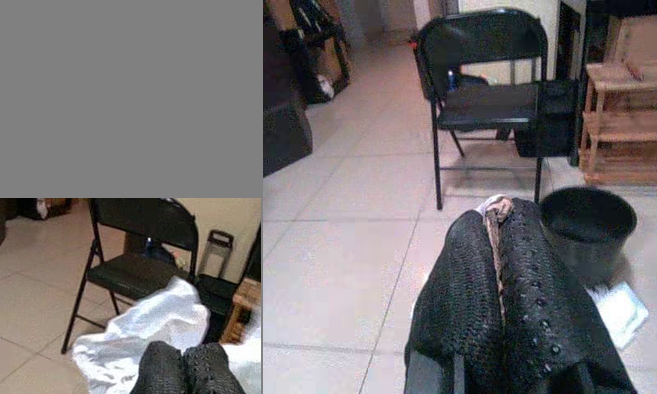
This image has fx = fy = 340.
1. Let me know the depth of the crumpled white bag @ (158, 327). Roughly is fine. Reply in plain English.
The estimated depth of the crumpled white bag @ (158, 327) from the camera is 0.14 meters.
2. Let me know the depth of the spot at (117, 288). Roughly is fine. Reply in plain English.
The estimated depth of the spot at (117, 288) from the camera is 1.18 meters.
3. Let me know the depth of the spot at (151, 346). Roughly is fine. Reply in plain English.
The estimated depth of the spot at (151, 346) from the camera is 0.09 meters.
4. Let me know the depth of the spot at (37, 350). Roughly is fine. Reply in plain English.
The estimated depth of the spot at (37, 350) from the camera is 1.33 meters.
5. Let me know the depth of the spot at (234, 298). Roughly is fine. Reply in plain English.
The estimated depth of the spot at (234, 298) from the camera is 1.06 meters.
